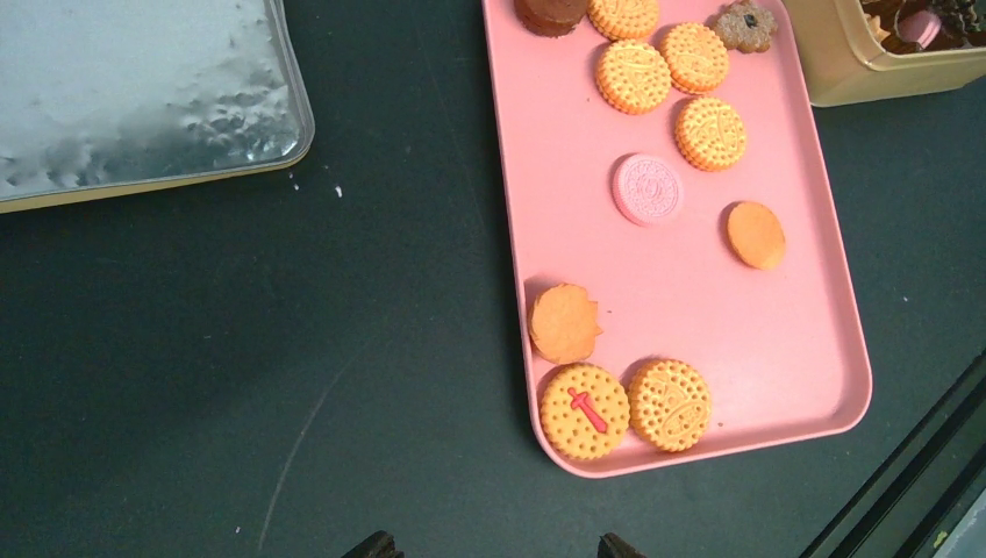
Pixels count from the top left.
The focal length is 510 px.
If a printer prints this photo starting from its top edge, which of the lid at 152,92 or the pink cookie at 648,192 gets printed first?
the lid
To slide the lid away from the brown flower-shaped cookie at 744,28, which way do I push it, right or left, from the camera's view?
left
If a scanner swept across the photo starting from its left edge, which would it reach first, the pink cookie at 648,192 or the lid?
the lid
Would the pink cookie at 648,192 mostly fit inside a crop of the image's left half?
no
